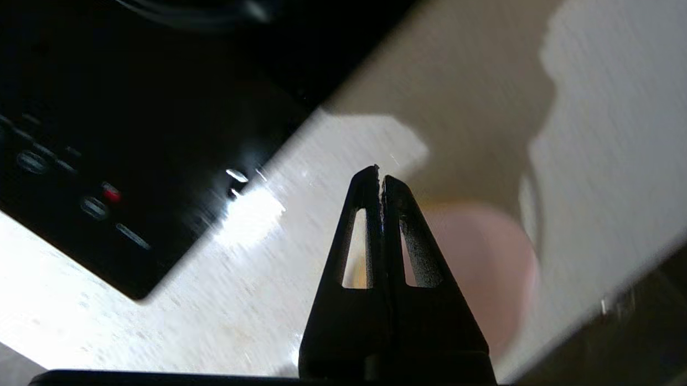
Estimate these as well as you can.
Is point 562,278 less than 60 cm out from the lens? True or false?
True
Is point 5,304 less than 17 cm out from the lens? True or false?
False
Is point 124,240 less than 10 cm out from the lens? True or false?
False
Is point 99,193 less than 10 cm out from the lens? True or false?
False
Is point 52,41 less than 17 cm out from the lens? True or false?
False
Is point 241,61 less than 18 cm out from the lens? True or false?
False
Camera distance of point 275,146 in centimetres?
25.5 cm
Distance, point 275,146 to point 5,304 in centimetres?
24.1 cm
